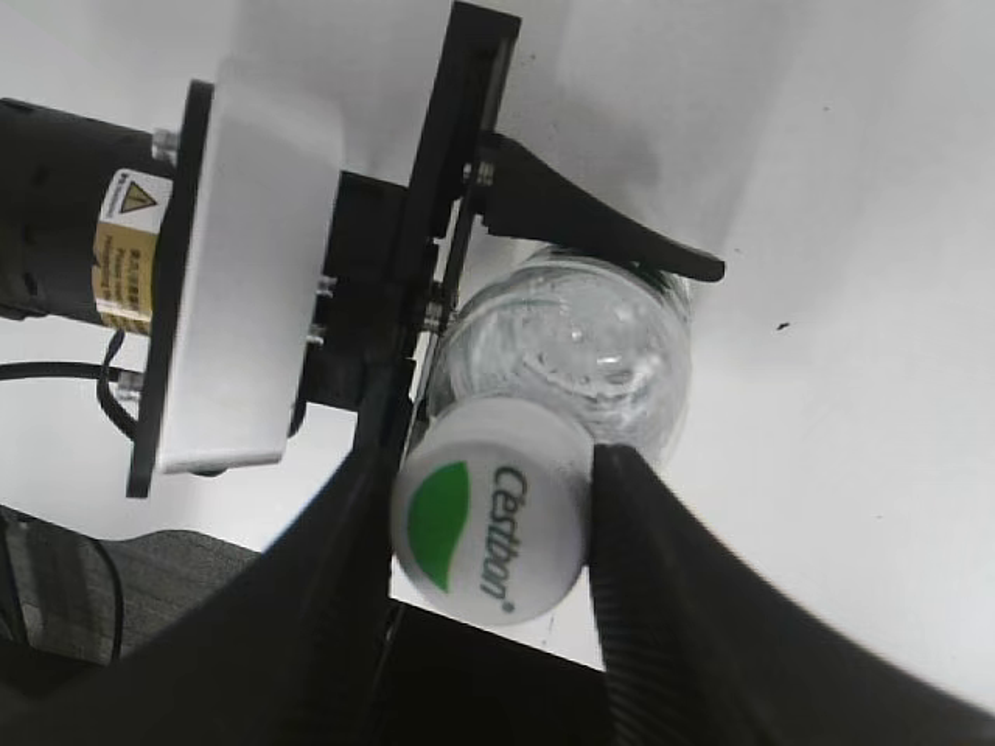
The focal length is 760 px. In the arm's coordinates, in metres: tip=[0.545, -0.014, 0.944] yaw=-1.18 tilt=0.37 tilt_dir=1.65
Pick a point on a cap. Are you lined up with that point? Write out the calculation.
Cap: at (493, 507)
Spot straight below the gripper: (494, 504)
Gap right in the image: about 0.004 m
Gap up in the image: about 0.007 m
Image right, in the arm's axes = (cos(yaw), sin(yaw)) = (cos(-1.18), sin(-1.18)) = (0.381, -0.925)
Image up, in the arm's axes = (-sin(yaw), cos(yaw)) = (0.925, 0.381)
Move = gap right * image right + gap up * image up = 0.004 * (0.381, -0.925) + 0.007 * (0.925, 0.381) = (0.008, -0.001) m
New position = tip + move = (0.545, -0.014) + (0.008, -0.001) = (0.553, -0.015) m
Distance to move = sqrt(0.008^2 + (-0.001)^2) = 0.008 m
Lined up (within 0.02 m)? 0.008 < 0.02, so yes
